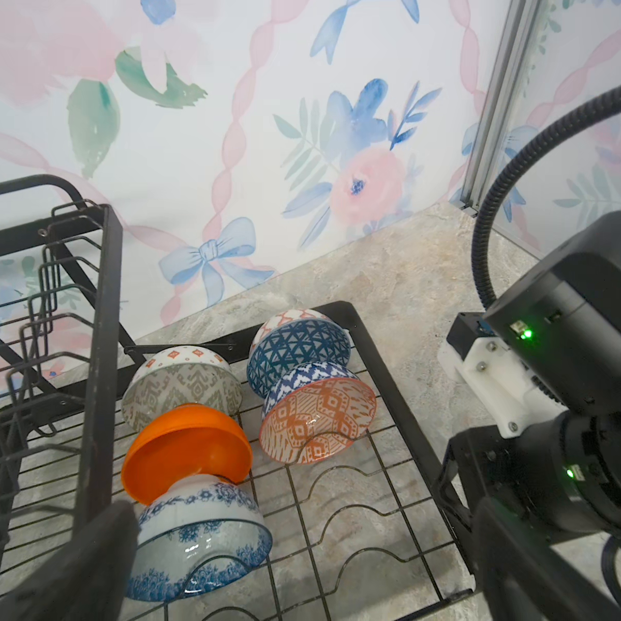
To bring the pale green bowl at 182,386 to the middle of the view, should the viewport pan right or left?
a: right b: left
Answer:
b
Would a gripper entering from the right border of the photo reach the pale green bowl at 182,386 sooner than one entering from the left border?
a: no b: yes
Answer:
a
